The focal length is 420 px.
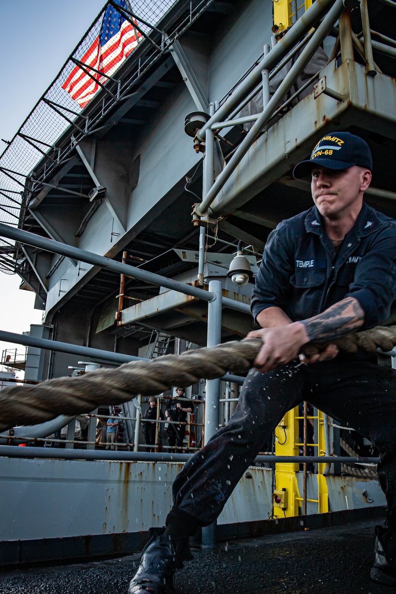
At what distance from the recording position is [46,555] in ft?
6.66

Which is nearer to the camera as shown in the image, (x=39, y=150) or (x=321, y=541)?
(x=321, y=541)

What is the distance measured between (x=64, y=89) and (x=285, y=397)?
47.5 feet

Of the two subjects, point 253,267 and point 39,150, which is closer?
point 253,267

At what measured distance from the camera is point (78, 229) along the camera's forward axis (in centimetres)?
1663

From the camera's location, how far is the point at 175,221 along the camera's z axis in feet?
40.2

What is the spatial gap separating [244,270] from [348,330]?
5.42 metres

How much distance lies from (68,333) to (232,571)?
18571 millimetres

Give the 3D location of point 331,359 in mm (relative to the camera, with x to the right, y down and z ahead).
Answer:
(530, 248, 1669)

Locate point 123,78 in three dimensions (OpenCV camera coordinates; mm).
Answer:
(-1998, -5879, 11404)

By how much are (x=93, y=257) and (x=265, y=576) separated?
165cm

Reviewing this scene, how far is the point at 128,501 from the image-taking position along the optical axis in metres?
4.84

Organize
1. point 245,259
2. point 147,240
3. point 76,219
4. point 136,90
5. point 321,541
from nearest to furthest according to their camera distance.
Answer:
1. point 321,541
2. point 245,259
3. point 136,90
4. point 147,240
5. point 76,219

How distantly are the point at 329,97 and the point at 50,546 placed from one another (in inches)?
164

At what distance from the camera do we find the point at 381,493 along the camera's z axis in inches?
240

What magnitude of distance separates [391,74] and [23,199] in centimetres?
1418

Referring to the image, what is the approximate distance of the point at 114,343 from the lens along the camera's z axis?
19.4m

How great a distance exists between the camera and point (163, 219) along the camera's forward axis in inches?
476

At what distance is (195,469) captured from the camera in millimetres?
1605

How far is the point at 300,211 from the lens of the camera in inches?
214

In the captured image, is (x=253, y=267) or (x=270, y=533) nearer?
(x=270, y=533)

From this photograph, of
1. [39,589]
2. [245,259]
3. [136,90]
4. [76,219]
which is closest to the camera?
[39,589]

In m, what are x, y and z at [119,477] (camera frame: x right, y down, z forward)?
(-0.96, 2.19, 5.05)
